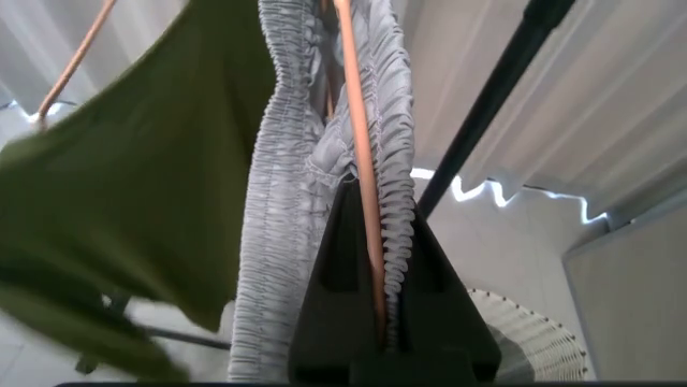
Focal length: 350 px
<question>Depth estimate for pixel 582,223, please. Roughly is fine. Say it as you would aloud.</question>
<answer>one hundred forty-nine centimetres</answer>
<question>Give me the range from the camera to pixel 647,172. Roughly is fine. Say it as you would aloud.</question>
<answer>one hundred thirty-one centimetres</answer>
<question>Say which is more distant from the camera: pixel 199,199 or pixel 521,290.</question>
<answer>pixel 521,290</answer>
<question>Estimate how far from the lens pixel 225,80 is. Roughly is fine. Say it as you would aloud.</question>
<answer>thirty-eight centimetres</answer>
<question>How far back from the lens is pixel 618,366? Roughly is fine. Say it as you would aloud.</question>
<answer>one hundred seven centimetres</answer>
